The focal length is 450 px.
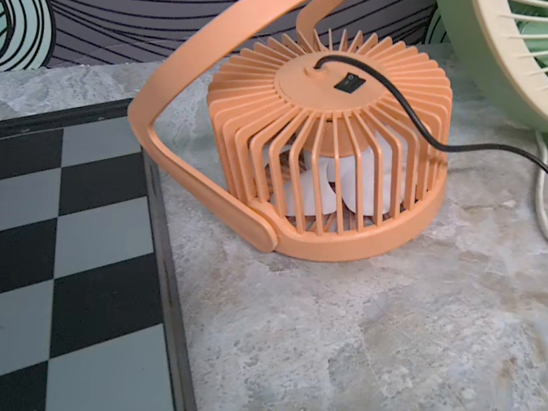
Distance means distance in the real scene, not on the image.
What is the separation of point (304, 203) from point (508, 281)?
10.6cm

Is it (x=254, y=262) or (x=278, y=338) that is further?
(x=254, y=262)

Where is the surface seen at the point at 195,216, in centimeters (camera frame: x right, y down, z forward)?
(-3.9, 0.6, 26.6)

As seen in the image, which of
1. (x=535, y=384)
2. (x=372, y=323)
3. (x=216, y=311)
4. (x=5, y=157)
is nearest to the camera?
(x=535, y=384)

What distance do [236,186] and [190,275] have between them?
0.046 meters

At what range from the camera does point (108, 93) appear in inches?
14.69

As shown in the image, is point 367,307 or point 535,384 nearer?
point 535,384

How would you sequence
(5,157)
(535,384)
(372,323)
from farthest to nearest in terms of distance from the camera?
(5,157) → (372,323) → (535,384)

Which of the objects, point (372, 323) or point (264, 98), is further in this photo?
point (264, 98)

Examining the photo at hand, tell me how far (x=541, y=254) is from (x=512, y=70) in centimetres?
9.2

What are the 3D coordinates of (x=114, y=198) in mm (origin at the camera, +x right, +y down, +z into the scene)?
(-67, -2, 229)

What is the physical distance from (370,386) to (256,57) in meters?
0.165

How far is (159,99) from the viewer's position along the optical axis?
21.2 centimetres

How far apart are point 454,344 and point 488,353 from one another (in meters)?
0.015

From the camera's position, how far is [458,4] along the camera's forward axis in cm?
22.5

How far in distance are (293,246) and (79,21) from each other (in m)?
0.297

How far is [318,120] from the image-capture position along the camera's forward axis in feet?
0.701

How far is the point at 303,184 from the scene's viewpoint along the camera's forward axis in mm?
211

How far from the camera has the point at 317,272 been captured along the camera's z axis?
0.223 metres

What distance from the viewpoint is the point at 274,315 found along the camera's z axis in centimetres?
21.1

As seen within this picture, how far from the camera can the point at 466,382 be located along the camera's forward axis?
170mm

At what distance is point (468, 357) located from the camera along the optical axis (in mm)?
177

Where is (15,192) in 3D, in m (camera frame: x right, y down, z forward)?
(-0.112, -0.005, 0.245)
